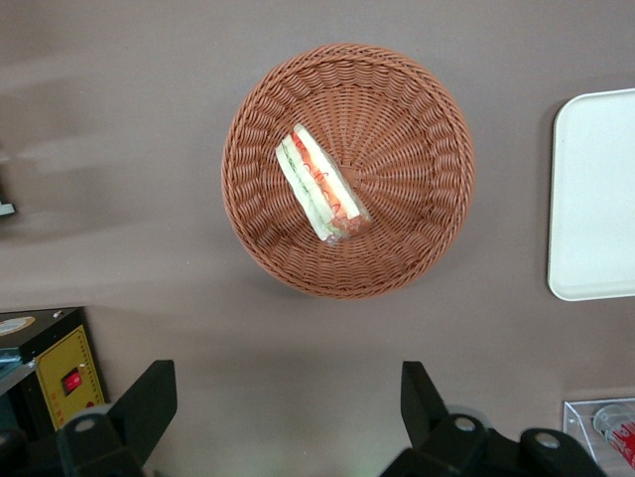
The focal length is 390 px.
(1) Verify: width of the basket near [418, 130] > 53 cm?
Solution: No.
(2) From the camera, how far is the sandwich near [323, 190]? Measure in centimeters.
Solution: 40.2
